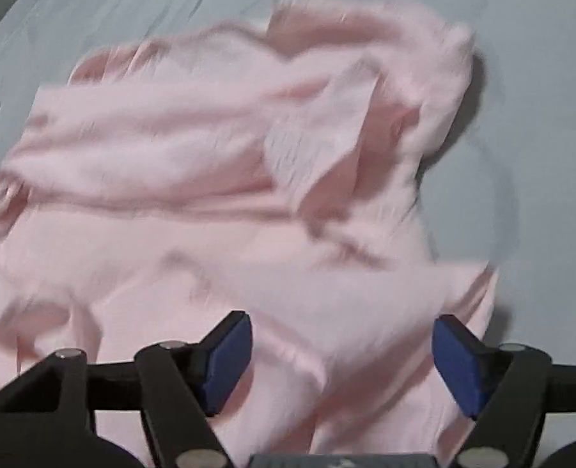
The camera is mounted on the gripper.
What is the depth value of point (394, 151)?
0.286 m
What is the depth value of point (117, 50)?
0.465 m
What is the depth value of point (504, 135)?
0.290 m
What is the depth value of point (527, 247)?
0.250 m
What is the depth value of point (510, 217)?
0.262 m
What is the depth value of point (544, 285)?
0.235 m
